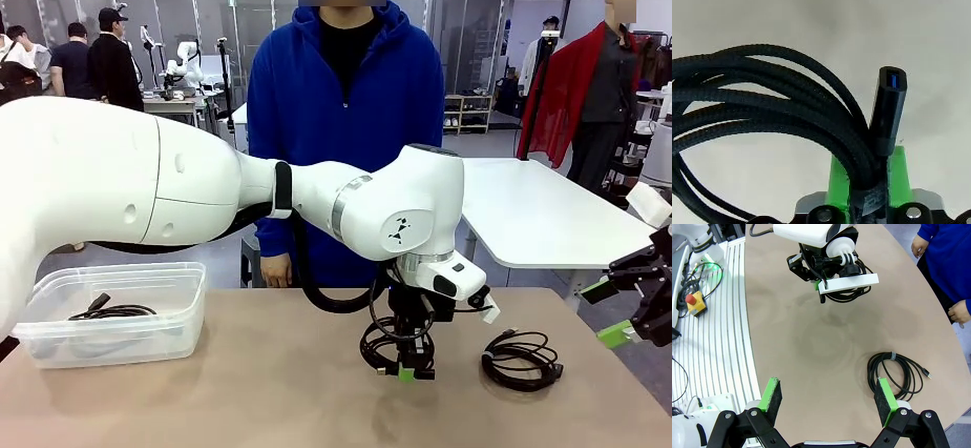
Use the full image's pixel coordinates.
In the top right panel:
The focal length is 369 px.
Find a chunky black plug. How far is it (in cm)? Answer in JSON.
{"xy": [889, 100], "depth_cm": 12.5}
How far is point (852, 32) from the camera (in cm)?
22.1
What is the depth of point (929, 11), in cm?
21.7
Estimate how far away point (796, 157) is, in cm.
25.8
